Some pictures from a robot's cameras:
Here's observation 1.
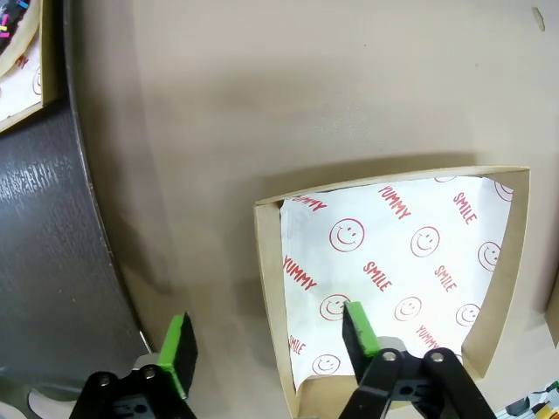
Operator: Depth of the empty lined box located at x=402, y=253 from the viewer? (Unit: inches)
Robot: That's 6.2 inches.
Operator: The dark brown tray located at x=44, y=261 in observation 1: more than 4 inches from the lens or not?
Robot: yes
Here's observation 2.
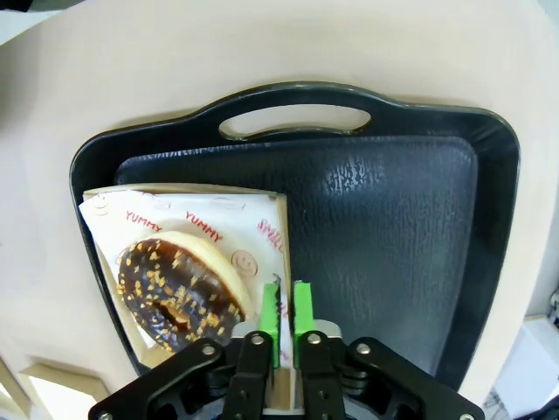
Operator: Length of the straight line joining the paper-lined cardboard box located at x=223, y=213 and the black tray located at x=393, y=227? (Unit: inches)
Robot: Just about 4.6 inches.
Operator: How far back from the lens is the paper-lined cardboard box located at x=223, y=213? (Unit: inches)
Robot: Close to 5.8 inches.
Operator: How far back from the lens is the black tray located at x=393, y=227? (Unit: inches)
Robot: It's roughly 8.0 inches from the lens.
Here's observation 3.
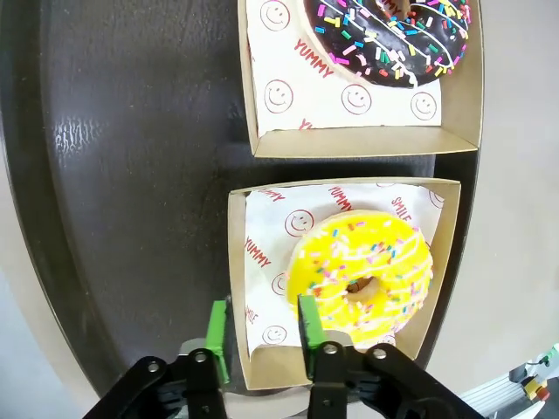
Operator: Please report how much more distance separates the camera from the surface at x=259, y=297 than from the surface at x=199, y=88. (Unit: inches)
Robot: The gap is 1.8 inches.
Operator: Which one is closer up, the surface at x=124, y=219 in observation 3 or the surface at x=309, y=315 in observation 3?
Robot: The surface at x=309, y=315 in observation 3 is closest.
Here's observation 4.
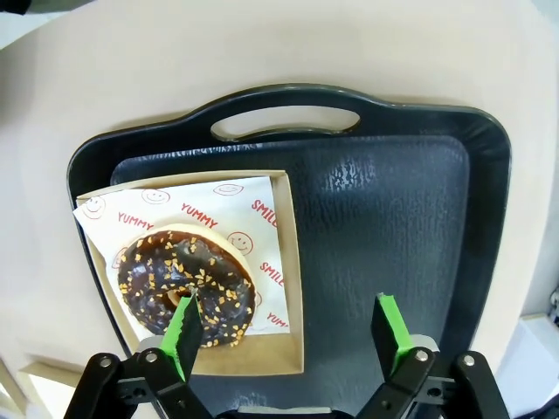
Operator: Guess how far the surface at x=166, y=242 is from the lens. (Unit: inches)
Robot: That's 6.8 inches.
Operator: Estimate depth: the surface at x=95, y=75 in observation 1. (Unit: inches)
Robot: Maybe 5.0 inches.
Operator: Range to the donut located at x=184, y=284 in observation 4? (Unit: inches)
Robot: About 6.8 inches.
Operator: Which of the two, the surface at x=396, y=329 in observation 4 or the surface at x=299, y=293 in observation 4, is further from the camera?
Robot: The surface at x=299, y=293 in observation 4 sits farther back.
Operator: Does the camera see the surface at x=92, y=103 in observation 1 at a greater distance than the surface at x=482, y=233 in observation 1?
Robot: no
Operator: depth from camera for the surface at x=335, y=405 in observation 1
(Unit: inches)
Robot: The depth is 6.6 inches.
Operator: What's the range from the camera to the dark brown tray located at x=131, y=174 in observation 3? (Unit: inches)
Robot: Somewhere near 6.7 inches.
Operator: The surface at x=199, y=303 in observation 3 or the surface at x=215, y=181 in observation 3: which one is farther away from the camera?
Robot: Probably the surface at x=199, y=303 in observation 3.
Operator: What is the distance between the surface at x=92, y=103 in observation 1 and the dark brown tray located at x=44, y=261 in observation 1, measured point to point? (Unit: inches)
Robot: About 3.9 inches, straight-line.
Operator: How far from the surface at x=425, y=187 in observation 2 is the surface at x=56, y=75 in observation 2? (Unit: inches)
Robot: The distance is about 10.6 inches.
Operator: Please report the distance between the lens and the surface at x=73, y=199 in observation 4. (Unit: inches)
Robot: Somewhere near 6.9 inches.
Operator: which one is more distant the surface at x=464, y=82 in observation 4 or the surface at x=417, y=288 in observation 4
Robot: Looks like the surface at x=417, y=288 in observation 4.
